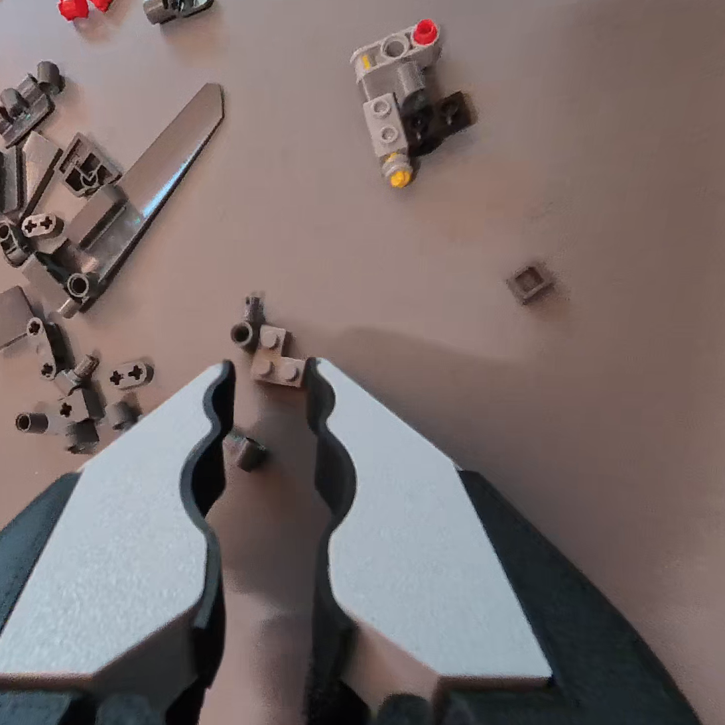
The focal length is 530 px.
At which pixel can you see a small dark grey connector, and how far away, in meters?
(245,329), 0.158 meters

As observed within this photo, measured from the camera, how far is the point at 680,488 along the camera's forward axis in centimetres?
13.4

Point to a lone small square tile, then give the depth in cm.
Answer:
(529, 282), 14.7 cm

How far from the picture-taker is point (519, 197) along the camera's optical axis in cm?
15.3

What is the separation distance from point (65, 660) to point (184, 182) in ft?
0.504

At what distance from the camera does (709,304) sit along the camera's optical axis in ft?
0.459

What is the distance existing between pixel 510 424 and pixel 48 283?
0.147m

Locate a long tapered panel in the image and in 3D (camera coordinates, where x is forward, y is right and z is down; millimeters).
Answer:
(164, 171), at (174, -66, -62)

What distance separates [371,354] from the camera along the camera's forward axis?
153mm

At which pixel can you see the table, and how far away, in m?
(598, 405), 0.140 m

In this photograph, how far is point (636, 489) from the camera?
135 mm

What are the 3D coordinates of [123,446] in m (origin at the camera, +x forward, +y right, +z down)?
(0.093, -0.045, 0.016)

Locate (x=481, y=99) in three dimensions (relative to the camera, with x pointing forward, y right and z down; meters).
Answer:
(0.159, 0.029, -0.068)

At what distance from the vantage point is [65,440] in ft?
0.511

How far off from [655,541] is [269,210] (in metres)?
0.134

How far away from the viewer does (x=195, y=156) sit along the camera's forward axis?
6.86 inches

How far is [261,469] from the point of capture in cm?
15.3
